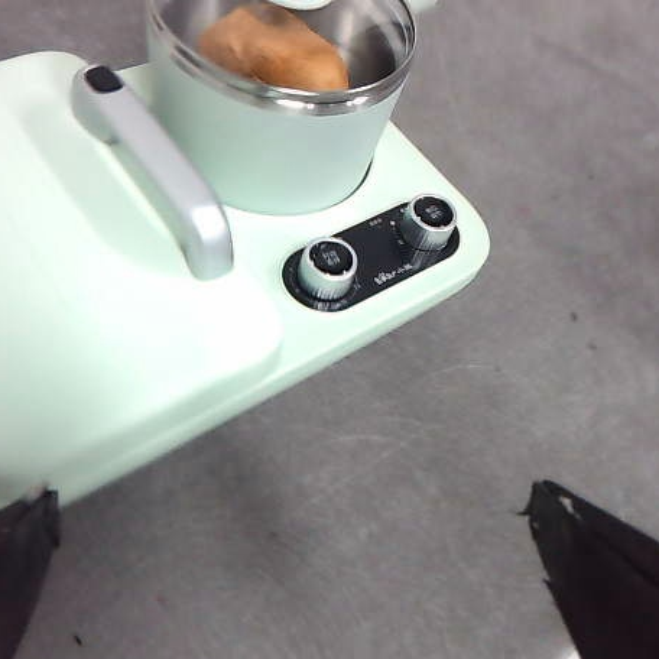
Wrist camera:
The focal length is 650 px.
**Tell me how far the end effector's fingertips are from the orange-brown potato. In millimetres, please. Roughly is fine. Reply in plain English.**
Straight-line range from the fingertips to the orange-brown potato: 329 mm.

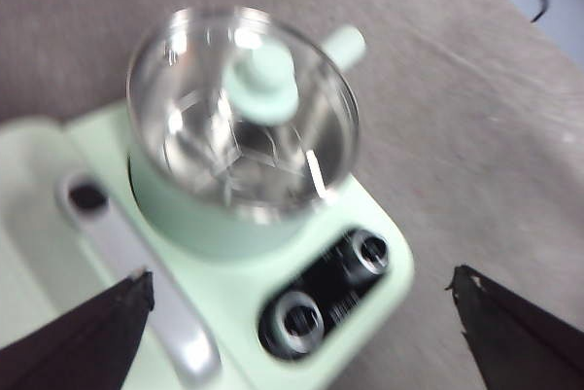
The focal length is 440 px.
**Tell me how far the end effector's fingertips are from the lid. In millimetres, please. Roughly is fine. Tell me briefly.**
Straight-line range from the fingertips to the lid: 163 mm.

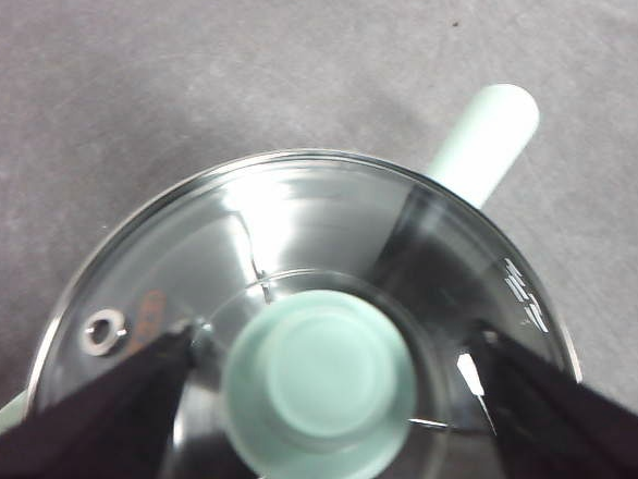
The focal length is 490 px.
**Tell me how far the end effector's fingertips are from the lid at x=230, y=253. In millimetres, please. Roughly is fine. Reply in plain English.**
Straight-line range from the fingertips to the lid at x=230, y=253: 53 mm.

